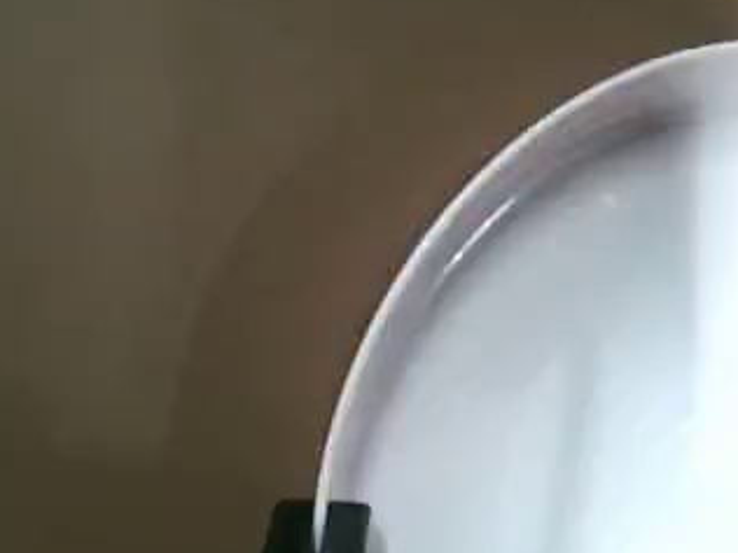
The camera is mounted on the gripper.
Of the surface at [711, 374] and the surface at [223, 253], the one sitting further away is the surface at [711, 374].
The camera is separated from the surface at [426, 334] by 16 cm.
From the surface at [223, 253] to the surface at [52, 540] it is 6 cm.
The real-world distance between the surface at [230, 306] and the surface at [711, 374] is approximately 10 cm.
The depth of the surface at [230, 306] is 16 cm.
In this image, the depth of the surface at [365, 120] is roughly 16 cm.
